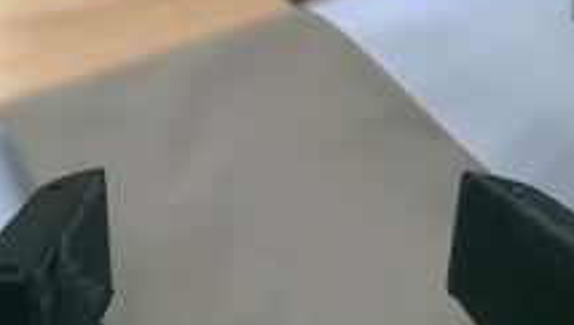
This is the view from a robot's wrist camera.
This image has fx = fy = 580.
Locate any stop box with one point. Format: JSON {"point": null}
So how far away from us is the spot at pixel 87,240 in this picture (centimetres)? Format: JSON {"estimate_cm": 8.5}
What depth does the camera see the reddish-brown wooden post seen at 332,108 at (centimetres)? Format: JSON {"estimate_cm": null}
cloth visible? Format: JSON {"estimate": true}
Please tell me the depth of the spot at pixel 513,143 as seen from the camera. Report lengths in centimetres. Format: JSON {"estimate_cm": 29.9}
